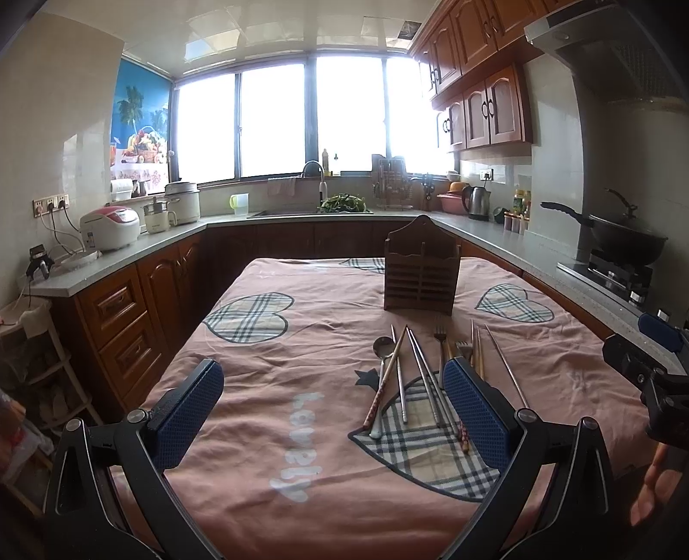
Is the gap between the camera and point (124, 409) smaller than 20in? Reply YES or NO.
NO.
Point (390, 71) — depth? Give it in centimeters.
About 184.6cm.
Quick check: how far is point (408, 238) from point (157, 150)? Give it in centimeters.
About 238.2cm.
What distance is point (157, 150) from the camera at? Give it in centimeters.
About 171.9cm.
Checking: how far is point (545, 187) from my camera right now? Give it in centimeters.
About 86.3cm.
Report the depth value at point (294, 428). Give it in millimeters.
About 253mm.
